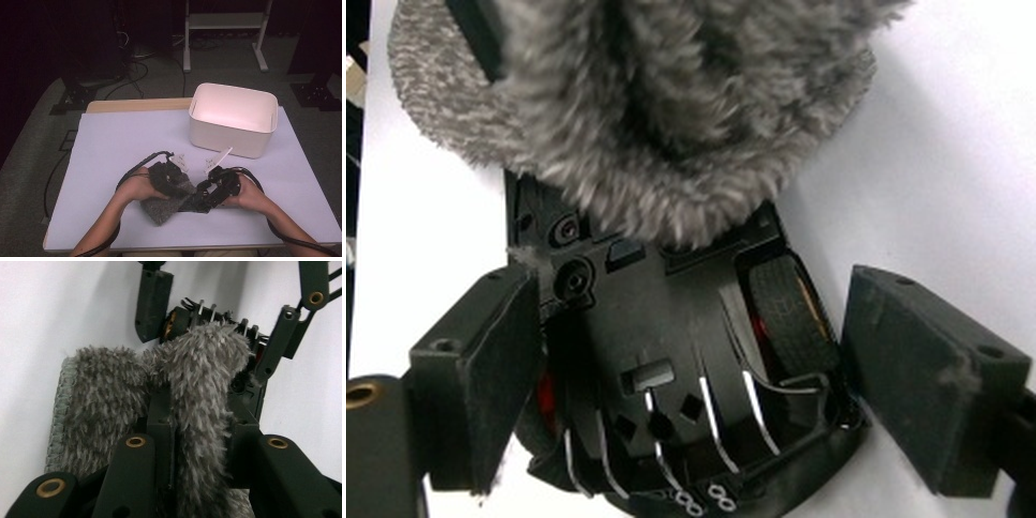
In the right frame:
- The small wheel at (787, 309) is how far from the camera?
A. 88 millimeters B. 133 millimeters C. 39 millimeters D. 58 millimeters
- A
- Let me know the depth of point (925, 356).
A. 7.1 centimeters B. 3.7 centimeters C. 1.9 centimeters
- A
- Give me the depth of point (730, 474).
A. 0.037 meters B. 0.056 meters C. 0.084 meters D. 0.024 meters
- C
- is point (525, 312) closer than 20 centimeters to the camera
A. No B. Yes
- B
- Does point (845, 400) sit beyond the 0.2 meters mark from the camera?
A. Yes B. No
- B
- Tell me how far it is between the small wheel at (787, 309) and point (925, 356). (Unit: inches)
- 0.9 inches
